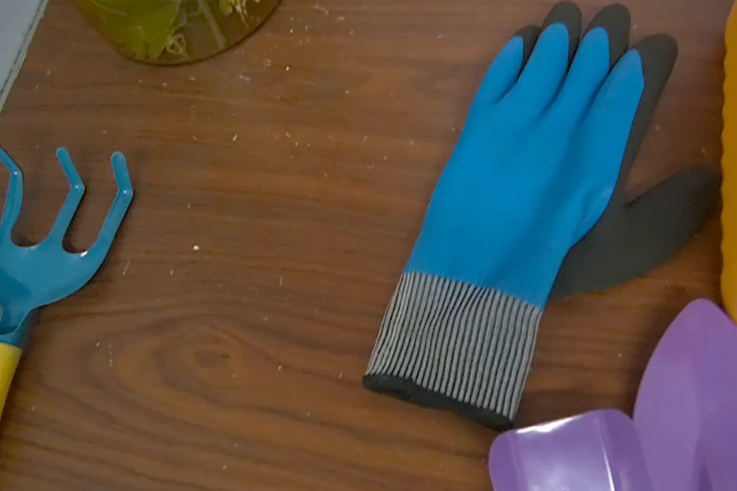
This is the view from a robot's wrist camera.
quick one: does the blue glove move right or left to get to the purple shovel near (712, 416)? right
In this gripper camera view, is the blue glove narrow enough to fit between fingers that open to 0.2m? yep
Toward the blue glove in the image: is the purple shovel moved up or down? up
